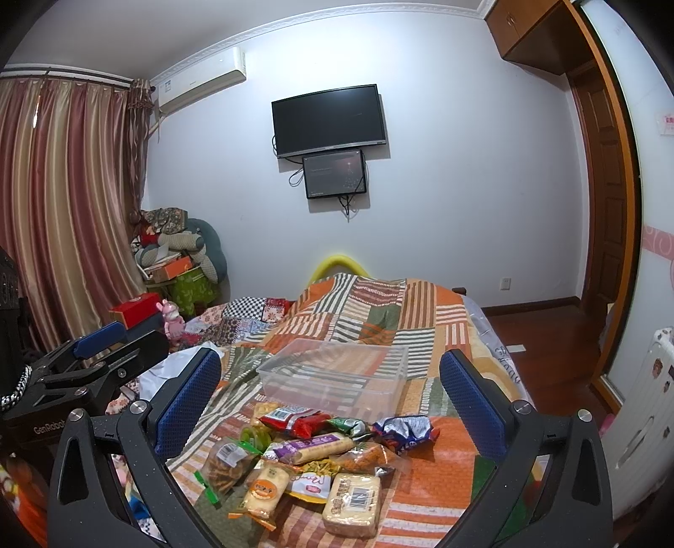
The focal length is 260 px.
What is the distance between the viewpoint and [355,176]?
5.084ft

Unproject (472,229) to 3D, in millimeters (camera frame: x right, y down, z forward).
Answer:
(993, -352, 1591)

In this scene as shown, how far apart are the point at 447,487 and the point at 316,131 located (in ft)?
5.840

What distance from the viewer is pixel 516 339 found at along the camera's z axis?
1380 millimetres

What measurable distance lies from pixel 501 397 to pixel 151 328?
141.3cm

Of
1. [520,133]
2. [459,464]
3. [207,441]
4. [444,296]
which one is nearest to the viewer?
[459,464]

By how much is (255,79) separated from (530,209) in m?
2.272

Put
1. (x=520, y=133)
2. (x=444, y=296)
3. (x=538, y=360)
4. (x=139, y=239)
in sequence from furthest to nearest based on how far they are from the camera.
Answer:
(x=139, y=239), (x=520, y=133), (x=538, y=360), (x=444, y=296)

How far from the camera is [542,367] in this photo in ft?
3.507

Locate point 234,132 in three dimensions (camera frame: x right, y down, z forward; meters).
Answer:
(-0.712, -1.108, 1.646)

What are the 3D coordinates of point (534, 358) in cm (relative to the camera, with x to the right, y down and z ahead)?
(124.3, 47.4, 116.6)

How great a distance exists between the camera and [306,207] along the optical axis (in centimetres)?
174.3

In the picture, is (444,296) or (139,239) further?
(139,239)

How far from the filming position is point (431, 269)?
1734 millimetres

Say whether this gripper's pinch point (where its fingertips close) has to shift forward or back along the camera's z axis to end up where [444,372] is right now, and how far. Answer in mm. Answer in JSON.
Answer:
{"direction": "back", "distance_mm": 24}

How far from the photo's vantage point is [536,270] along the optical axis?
61.98 inches

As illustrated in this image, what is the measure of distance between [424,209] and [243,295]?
151.8cm

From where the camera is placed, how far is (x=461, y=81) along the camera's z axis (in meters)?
1.256

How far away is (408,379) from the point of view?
509 mm

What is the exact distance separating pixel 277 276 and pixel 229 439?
1.671 m

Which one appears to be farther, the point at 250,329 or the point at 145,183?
the point at 145,183

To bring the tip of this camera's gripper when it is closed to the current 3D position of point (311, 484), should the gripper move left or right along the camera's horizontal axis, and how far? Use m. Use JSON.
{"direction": "left", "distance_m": 0.022}

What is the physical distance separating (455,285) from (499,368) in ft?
4.696

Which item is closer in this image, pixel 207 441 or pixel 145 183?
pixel 207 441

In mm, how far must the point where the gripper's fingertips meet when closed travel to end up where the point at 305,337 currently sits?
644

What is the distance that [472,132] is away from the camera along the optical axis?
1374 millimetres

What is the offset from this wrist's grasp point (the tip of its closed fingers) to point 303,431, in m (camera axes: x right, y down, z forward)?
(-0.037, 0.175, 0.190)
